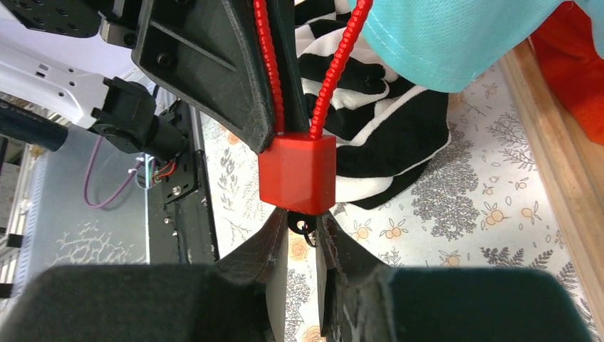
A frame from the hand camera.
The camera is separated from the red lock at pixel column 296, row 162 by 4.8 inches.
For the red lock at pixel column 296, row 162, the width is 1.3 inches.
